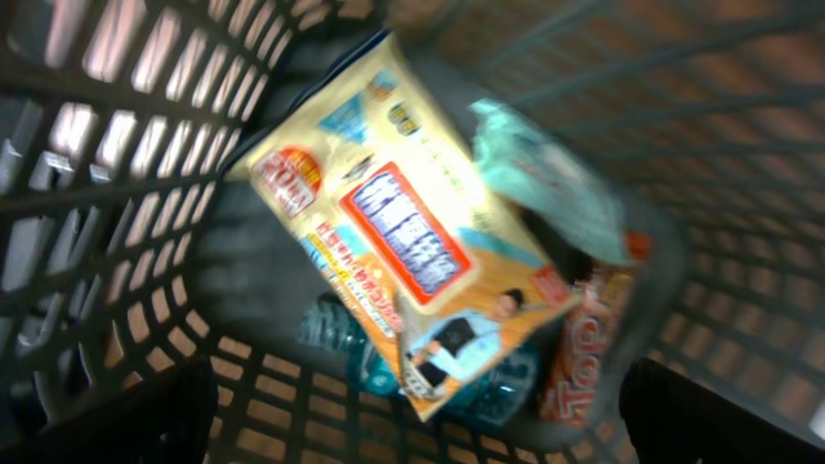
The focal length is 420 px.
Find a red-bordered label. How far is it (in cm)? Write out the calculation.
Location: (428, 259)
Edges: (366, 182), (447, 285)
Size in the image = sqrt((447 - 366)^2 + (285 - 182)^2) = 131 px
Physical size: about 8.0 cm
Distance = focal length * physical size / size in the image = 420 * 8.0 / 131 = 25.6 cm
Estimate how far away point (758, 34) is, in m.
0.129
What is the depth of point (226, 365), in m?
0.257
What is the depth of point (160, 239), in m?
0.216
